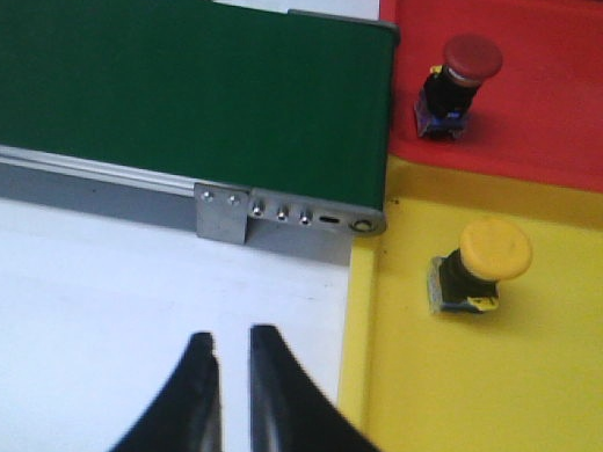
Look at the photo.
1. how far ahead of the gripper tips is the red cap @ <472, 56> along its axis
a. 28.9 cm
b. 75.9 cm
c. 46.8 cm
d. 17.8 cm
a. 28.9 cm
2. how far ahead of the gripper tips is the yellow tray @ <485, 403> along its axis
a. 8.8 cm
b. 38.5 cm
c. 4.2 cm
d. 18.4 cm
d. 18.4 cm
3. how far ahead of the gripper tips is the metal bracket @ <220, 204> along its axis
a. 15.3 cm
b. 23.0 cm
b. 23.0 cm
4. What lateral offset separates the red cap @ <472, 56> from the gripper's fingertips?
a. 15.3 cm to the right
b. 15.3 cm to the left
a. 15.3 cm to the right
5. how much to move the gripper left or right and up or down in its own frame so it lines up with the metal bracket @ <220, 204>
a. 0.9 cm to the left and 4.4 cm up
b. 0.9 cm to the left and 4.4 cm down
b. 0.9 cm to the left and 4.4 cm down
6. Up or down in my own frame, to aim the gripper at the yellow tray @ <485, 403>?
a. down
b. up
a. down
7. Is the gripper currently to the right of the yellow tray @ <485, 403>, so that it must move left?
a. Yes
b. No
b. No
